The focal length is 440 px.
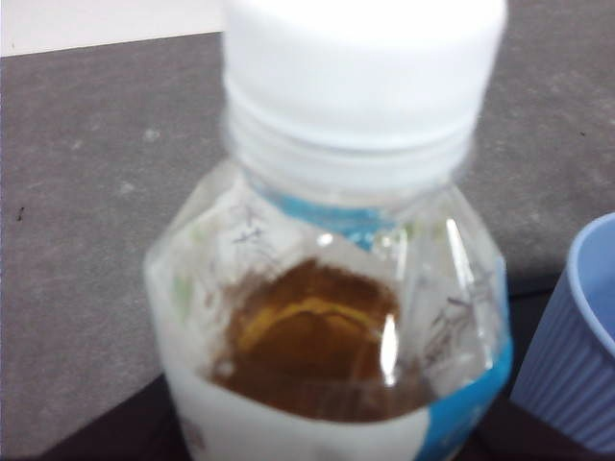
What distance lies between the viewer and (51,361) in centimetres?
24.5

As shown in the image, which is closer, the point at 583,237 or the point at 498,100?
the point at 583,237

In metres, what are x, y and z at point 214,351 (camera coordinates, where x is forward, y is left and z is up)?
(0.103, 0.024, -0.028)

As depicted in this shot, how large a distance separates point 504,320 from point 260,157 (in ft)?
0.704

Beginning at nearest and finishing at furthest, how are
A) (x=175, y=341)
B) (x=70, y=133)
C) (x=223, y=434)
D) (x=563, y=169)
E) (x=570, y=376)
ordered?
(x=223, y=434) < (x=570, y=376) < (x=175, y=341) < (x=563, y=169) < (x=70, y=133)

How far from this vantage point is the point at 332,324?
0.189 metres

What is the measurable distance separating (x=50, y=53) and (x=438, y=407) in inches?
23.21

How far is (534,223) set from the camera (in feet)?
1.008

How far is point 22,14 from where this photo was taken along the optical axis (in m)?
0.468

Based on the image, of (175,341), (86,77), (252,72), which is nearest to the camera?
(175,341)

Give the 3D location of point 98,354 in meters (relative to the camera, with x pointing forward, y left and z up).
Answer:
(0.247, 0.122, -0.070)

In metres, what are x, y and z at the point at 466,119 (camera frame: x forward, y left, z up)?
(0.434, -0.151, 0.111)

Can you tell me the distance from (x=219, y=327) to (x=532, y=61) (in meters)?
0.437

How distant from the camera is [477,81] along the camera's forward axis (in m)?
0.499

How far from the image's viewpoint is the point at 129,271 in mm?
287

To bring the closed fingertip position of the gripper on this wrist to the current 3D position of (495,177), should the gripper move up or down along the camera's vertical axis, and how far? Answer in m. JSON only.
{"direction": "up", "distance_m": 0.072}

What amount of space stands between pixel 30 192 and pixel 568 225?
40.0 cm

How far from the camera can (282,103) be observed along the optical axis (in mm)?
342

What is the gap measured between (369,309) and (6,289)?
23.3cm

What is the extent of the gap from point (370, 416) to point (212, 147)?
30.8 cm

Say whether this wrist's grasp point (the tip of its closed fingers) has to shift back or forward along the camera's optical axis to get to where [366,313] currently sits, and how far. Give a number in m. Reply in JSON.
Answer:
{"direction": "forward", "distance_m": 0.087}

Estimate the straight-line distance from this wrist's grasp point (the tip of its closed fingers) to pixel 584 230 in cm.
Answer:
9.9

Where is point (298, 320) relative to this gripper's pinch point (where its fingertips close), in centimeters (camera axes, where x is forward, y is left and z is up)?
(5.5, 0.8, -0.7)

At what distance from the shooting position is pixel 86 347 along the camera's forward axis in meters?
0.251

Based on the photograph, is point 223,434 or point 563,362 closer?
point 223,434

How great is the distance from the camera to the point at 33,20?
1.555 feet

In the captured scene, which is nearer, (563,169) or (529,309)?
(529,309)
